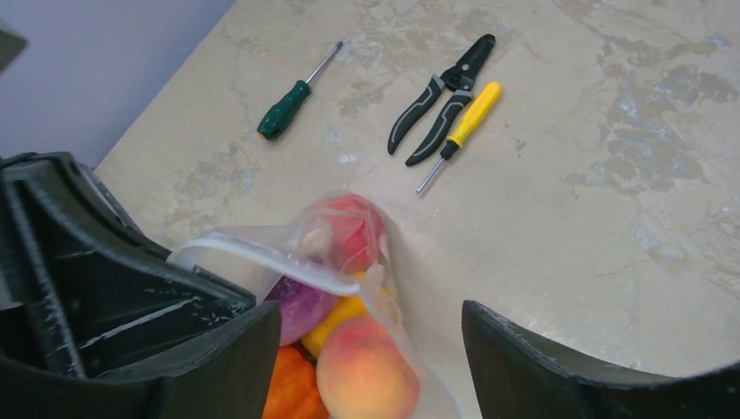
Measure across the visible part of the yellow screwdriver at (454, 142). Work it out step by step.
True size ≈ 14.4 cm
Edges: (416, 193), (498, 84)
Apparent size = √((498 − 416)² + (193 − 84)²) = 136 px
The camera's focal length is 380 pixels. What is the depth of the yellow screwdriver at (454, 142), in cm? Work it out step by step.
Depth = focal length × true size / apparent size = 380 × 14.4 / 136 = 40.2 cm
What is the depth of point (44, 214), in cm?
14.4
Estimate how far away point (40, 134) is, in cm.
50.6
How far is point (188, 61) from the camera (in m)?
0.565
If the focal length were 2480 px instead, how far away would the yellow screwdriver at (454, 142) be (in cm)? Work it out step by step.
Depth = focal length × true size / apparent size = 2480 × 14.4 / 136 = 262.6 cm
